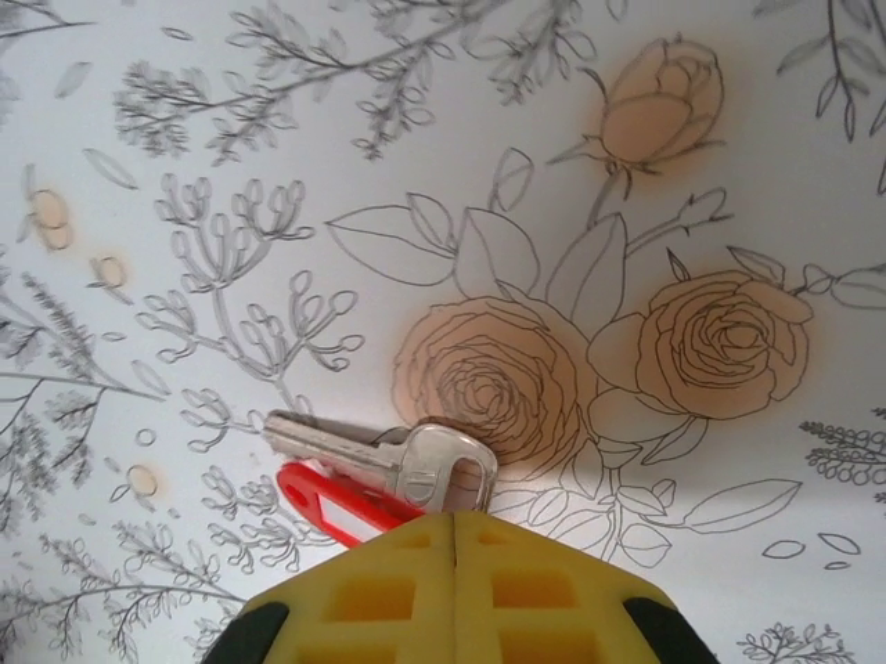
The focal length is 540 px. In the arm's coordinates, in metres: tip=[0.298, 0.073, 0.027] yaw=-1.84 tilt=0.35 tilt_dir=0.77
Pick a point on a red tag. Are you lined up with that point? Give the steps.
Red tag: at (327, 495)
Going straight down, the gripper lands at: (477, 486)
Error right in the image ≈ -0.031 m
Error up in the image ≈ -0.003 m
Image right, in the arm's axes = (cos(yaw), sin(yaw)) = (cos(-1.84), sin(-1.84)) = (-0.266, -0.964)
Image up, in the arm's axes = (-sin(yaw), cos(yaw)) = (0.964, -0.266)
Move = error right × image right + error up × image up = -0.031 × (-0.266, -0.964) + (-0.003) × (0.964, -0.266) = (0.005, 0.031) m
Goal = tip + move = (0.298, 0.073) + (0.005, 0.031) = (0.303, 0.104) m
Length of the move = √(0.005² + 0.031²) = 0.031 m
Lined up (within 0.02 m)? 0.031 ≥ 0.02, so no
